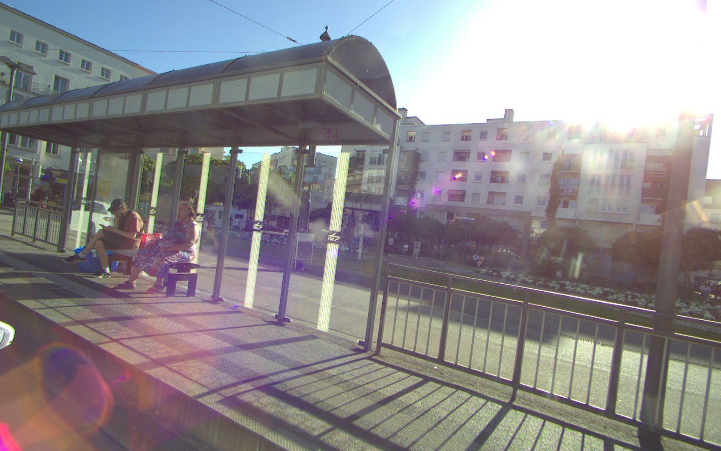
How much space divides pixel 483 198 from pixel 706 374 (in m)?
47.2

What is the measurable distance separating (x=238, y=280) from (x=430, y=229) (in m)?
41.8

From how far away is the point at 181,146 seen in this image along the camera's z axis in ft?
19.9

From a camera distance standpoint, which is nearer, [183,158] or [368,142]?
[368,142]

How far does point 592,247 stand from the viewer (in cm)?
3922

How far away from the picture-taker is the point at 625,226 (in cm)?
4319

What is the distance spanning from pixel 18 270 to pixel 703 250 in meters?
31.8

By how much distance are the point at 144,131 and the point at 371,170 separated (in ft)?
178

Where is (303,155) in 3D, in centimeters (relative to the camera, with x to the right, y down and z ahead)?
(-75, -98, 475)

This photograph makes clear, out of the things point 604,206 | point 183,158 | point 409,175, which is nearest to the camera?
point 183,158

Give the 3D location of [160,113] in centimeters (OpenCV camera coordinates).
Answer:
(-221, -129, 407)

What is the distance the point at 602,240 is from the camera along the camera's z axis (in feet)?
145

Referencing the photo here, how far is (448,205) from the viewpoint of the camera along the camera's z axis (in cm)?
5378

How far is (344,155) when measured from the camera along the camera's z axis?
4466 mm

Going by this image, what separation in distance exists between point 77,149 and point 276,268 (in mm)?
6269

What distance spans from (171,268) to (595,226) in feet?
164

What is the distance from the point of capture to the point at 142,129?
662 centimetres

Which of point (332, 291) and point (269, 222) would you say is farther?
point (269, 222)

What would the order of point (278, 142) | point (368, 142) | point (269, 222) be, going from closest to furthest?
point (368, 142) < point (278, 142) < point (269, 222)

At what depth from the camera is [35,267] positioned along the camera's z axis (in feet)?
19.4

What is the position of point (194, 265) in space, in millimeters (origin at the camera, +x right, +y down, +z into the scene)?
(-2474, 419, 5467)

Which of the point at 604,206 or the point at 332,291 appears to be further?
the point at 604,206

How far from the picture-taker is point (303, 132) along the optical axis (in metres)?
4.70
